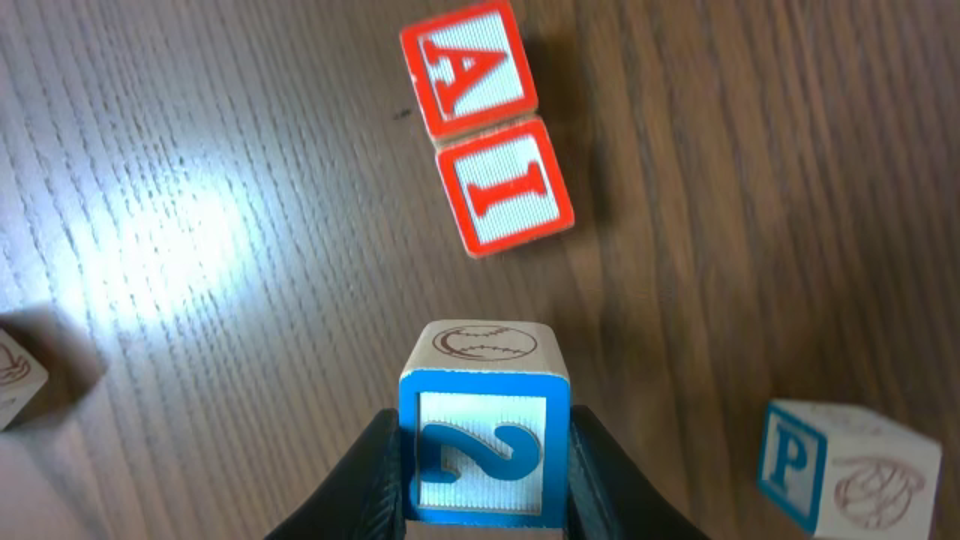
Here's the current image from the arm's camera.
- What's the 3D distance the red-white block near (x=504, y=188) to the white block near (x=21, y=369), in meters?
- 0.16 m
